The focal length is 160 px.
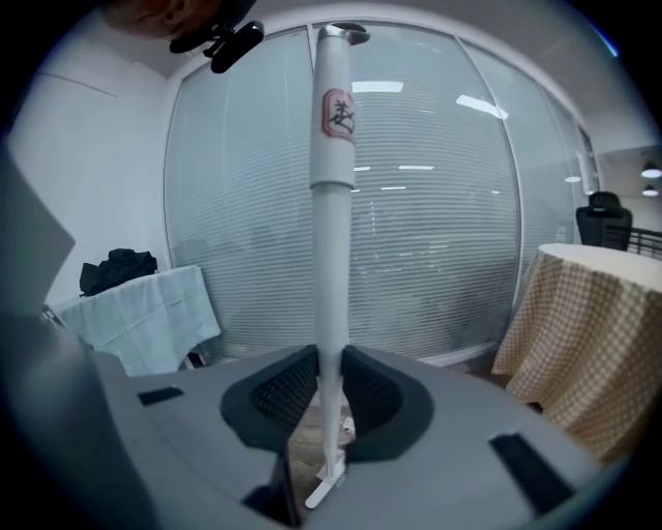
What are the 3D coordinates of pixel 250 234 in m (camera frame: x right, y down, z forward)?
(-0.394, -0.156, 0.693)

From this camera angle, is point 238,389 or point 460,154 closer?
point 238,389

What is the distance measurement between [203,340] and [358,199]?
107.5 cm

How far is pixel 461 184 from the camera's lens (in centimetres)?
56.0

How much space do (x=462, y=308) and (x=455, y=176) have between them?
0.672 metres

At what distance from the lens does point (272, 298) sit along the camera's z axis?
29.62 inches

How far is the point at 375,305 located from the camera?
71.4 centimetres

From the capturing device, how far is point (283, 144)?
593mm

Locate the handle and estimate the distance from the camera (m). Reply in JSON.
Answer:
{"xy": [332, 259], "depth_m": 0.088}

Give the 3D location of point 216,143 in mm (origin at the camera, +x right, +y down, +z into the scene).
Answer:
(-632, -673, 600)

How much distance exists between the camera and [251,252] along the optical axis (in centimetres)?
71.1

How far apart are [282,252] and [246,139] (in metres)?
0.612

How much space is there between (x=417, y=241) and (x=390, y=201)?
0.213 meters

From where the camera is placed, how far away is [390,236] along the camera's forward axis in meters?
0.645

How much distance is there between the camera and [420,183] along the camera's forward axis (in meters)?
0.584

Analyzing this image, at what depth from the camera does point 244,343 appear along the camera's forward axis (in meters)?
0.838

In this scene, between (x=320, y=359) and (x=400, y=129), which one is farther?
(x=400, y=129)
